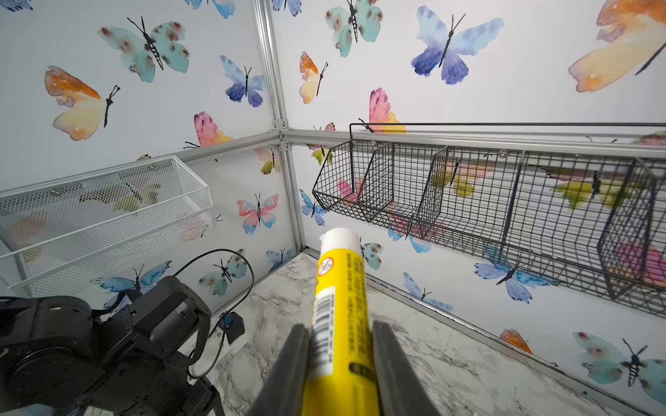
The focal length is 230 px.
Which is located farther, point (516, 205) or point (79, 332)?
point (516, 205)

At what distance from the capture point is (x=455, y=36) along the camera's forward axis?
0.389 meters

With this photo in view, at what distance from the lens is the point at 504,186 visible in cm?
40.5

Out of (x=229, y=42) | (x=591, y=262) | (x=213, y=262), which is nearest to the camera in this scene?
(x=591, y=262)

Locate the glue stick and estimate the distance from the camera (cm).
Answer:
(339,288), 8.7 cm

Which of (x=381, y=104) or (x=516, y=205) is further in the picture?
(x=381, y=104)

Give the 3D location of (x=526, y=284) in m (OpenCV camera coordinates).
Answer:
(0.367, 0.139, 0.446)

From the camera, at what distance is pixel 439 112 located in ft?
1.453

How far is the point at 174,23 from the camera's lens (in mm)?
504

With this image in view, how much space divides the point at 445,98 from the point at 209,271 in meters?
0.714

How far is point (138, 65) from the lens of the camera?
47.5 centimetres

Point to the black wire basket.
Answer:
(468, 187)

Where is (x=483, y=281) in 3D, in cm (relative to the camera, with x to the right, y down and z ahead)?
(31.6, 15.0, 49.8)

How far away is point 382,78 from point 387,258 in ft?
1.378

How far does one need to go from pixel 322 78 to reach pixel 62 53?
480 mm

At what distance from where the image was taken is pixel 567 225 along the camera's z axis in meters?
0.370

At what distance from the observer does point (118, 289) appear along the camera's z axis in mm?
525

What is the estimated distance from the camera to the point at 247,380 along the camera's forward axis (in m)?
0.480

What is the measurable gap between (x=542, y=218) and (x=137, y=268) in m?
0.830
